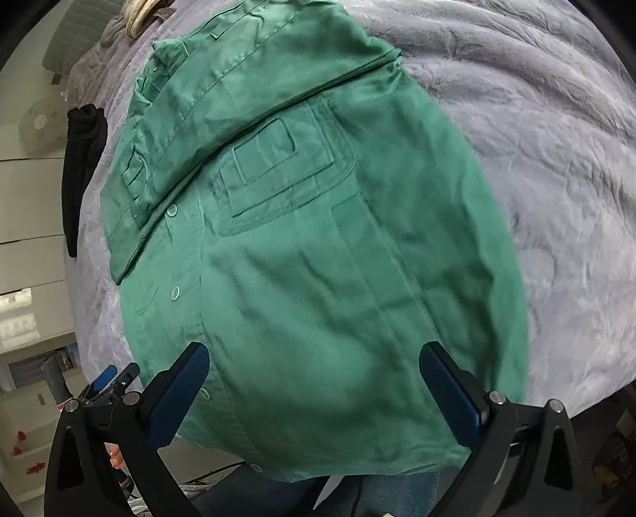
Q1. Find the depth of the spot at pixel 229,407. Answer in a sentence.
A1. In camera coordinates, the spot at pixel 229,407 has a depth of 194 millimeters.

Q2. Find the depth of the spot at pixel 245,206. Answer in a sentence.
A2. In camera coordinates, the spot at pixel 245,206 has a depth of 204 millimeters.

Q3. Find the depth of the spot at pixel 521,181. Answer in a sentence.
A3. In camera coordinates, the spot at pixel 521,181 has a depth of 111 millimeters.

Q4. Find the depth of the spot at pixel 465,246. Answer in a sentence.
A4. In camera coordinates, the spot at pixel 465,246 has a depth of 121 millimeters.

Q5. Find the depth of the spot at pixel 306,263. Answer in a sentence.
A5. In camera coordinates, the spot at pixel 306,263 has a depth of 168 millimeters.

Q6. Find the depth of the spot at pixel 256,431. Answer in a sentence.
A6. In camera coordinates, the spot at pixel 256,431 has a depth of 182 millimeters.

